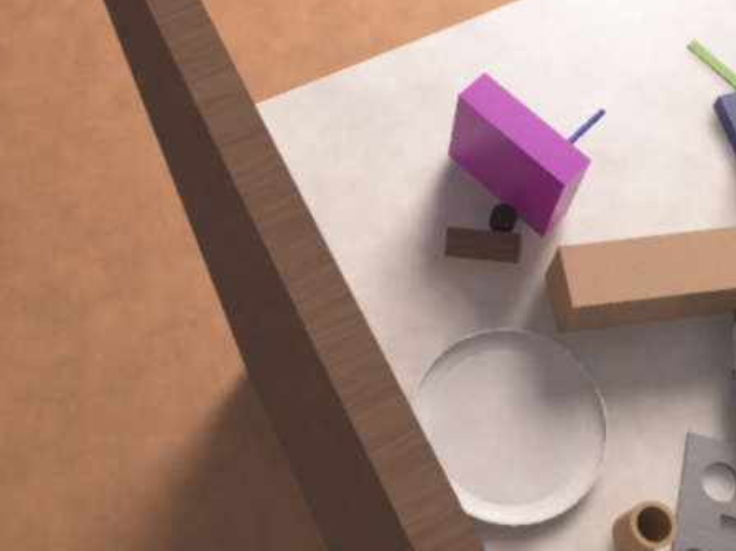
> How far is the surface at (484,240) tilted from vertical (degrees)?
90 deg
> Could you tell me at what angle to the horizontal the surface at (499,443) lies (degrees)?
0 deg
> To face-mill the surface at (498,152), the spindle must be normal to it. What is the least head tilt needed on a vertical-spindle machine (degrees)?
90 deg
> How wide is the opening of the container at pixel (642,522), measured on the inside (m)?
0.029 m
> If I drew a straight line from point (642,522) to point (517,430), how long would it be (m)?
0.134 m
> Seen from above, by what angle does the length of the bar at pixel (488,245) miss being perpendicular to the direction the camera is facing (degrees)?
6 deg
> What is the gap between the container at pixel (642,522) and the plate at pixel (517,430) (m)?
0.034 m
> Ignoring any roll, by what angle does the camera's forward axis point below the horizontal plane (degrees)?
68 deg
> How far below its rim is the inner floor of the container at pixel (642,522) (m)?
0.062 m
